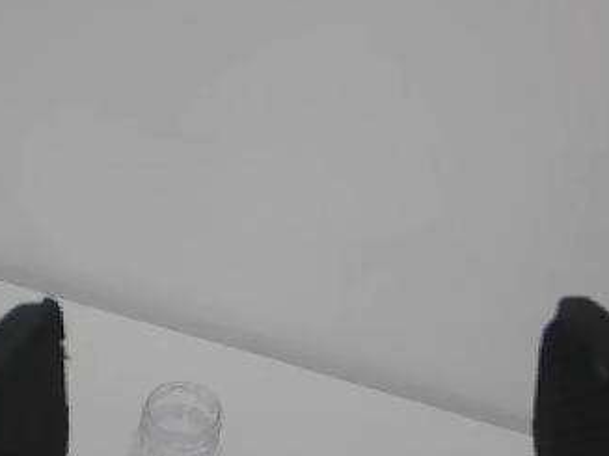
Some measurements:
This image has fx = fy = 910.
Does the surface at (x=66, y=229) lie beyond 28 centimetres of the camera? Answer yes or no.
Yes.

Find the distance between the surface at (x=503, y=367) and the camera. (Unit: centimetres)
I'd estimate 63.0 centimetres.

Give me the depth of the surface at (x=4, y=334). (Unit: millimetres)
Somewhere near 113 millimetres.

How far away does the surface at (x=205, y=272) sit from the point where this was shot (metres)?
About 0.638 metres from the camera.

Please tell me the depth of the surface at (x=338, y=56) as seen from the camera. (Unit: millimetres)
533 millimetres.

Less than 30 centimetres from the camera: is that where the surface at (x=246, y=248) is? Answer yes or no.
No.

